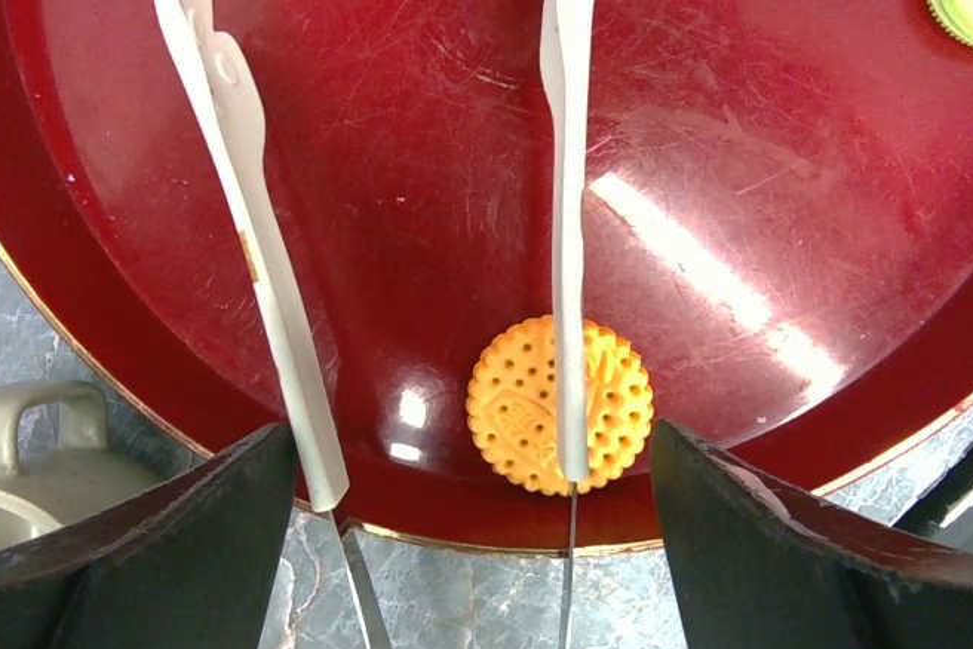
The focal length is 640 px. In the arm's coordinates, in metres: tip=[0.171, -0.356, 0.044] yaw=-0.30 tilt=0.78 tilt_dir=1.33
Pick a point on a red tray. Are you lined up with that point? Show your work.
Red tray: at (841, 167)
Where the gripper would land if lowered straight down: (475, 423)
Offset right in the picture ≈ 0.095 m
Offset up in the picture ≈ 0.066 m
Picture right, in the arm's axes = (cos(yaw), sin(yaw)) = (cos(-0.30), sin(-0.30)) = (0.955, -0.296)
Picture up, in the arm's axes = (-sin(yaw), cos(yaw)) = (0.296, 0.955)
Move = offset right × picture right + offset up × picture up = 0.095 × (0.955, -0.296) + 0.066 × (0.296, 0.955) = (0.110, 0.035) m
New position = tip + move = (0.171, -0.356) + (0.110, 0.035) = (0.281, -0.321) m
Length of the move = √(0.110² + 0.035²) = 0.115 m
Lined up (within 0.02 m)? 0.115 ≥ 0.02, so no
